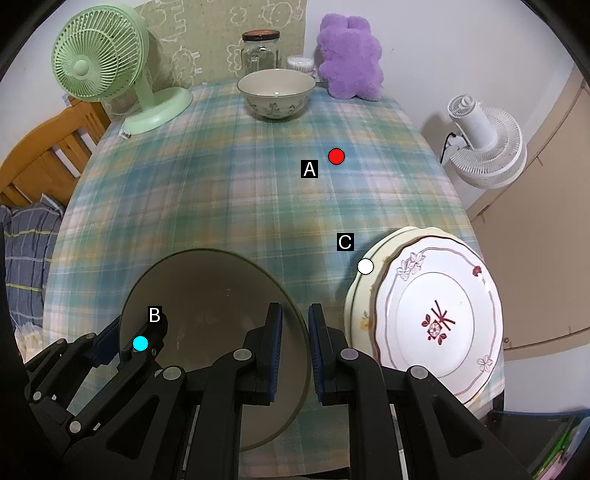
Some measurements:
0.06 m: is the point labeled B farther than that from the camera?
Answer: Yep.
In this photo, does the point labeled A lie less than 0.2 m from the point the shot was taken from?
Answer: Nope.
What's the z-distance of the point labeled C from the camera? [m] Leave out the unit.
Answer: 0.207
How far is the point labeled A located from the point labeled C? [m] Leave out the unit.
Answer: 0.189
